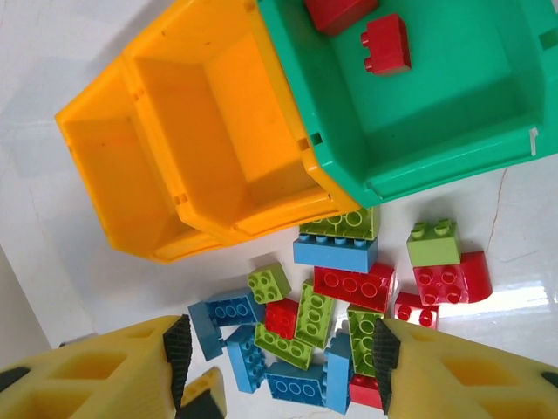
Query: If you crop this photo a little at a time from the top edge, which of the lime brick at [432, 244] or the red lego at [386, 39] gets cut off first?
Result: The red lego.
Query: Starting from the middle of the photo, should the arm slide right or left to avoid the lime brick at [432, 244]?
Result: Left.
